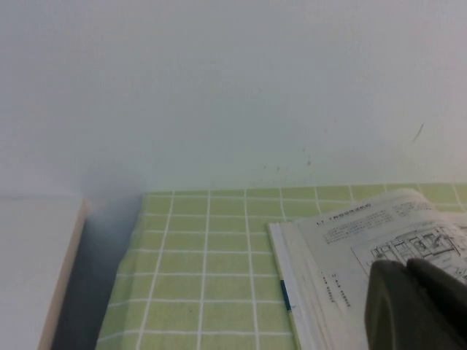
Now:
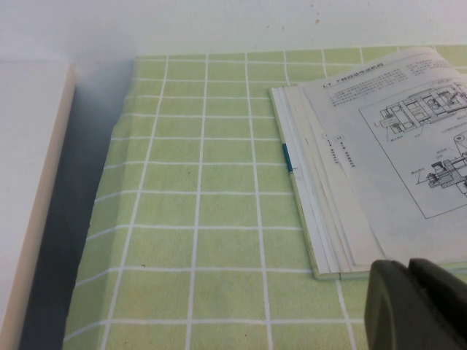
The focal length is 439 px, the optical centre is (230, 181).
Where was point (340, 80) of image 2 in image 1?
[332, 218]
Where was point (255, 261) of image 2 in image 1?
out of view
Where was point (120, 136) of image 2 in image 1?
[125, 272]
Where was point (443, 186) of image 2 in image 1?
hidden
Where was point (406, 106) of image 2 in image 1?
[395, 247]
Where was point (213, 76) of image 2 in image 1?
[215, 212]
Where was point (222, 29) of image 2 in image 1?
[223, 169]
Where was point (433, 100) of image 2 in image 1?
[419, 242]
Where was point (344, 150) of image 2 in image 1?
[339, 288]
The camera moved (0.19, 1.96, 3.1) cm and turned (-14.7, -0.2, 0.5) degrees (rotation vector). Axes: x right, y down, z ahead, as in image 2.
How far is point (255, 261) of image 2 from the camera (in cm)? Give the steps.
Match in image 1: out of view, so can't triangulate
Depth ≈ 30.3 cm
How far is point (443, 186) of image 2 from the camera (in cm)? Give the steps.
Match in image 1: hidden, so can't triangulate
Depth ≈ 34.1 cm
